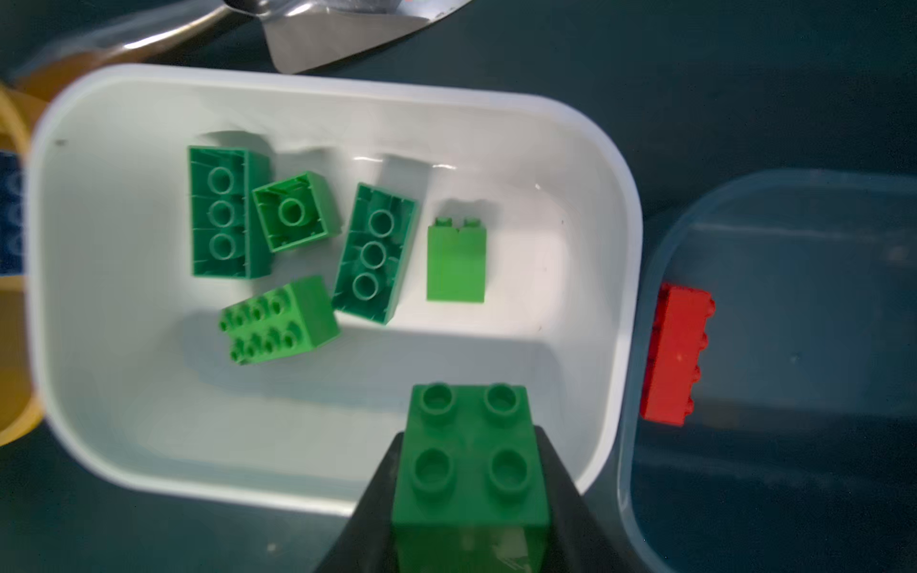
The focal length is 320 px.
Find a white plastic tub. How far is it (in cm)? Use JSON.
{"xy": [179, 422], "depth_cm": 16.2}
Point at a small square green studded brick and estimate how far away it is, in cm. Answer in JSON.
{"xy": [278, 325], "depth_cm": 16.0}
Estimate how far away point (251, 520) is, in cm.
21.4
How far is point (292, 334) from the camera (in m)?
0.152
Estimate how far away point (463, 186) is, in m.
0.185
